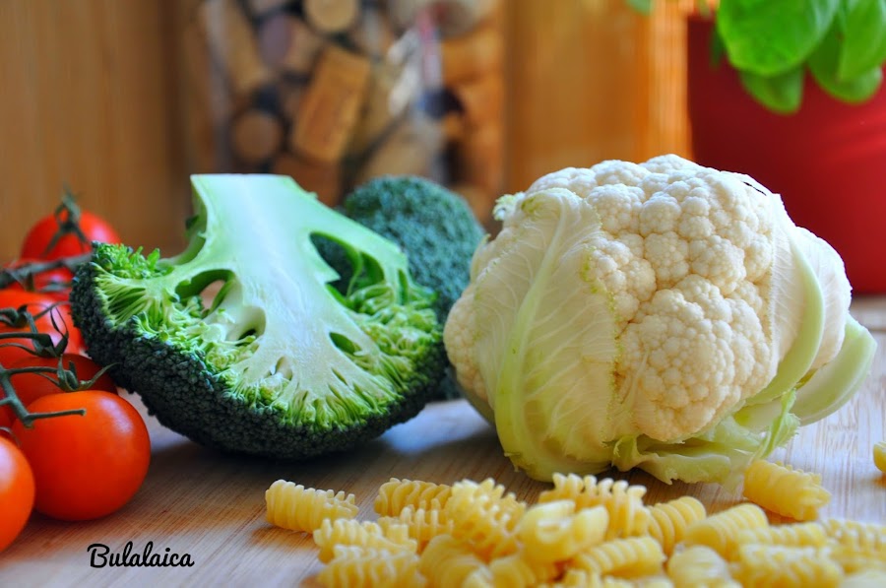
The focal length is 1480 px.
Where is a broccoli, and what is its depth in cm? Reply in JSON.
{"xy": [263, 325], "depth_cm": 47.7}
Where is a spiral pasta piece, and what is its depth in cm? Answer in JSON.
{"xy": [786, 566], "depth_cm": 36.4}
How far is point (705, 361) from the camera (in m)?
0.43
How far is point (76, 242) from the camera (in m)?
0.60
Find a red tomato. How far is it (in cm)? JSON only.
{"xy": [85, 454], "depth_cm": 42.1}
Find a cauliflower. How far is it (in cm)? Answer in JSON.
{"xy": [654, 323], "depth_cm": 43.3}
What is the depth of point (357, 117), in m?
0.71
